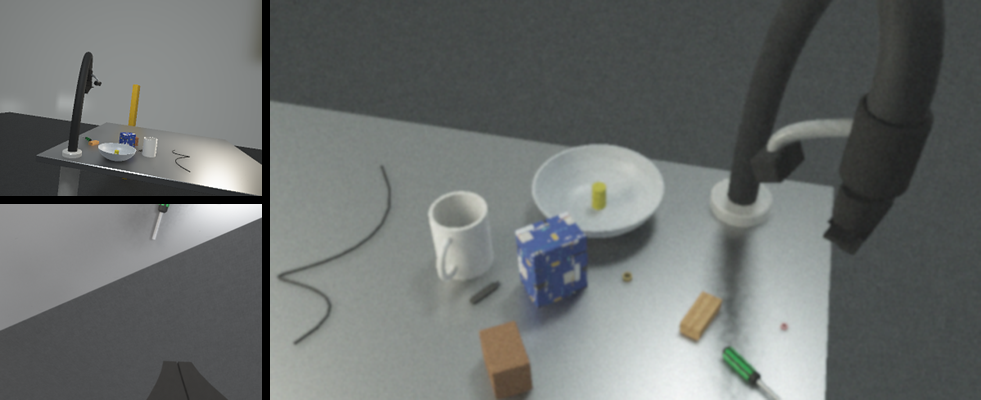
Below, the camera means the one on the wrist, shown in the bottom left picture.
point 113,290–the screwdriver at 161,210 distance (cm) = 90.3
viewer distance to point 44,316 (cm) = 129.5
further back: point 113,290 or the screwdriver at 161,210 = point 113,290
